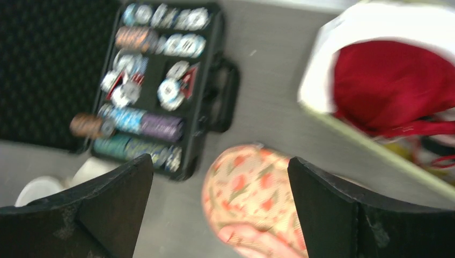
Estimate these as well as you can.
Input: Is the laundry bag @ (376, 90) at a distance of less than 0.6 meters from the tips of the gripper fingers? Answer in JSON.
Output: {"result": true}
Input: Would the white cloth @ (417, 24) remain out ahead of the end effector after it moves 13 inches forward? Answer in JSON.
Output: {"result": false}
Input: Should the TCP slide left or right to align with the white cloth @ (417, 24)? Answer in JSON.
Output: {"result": "right"}
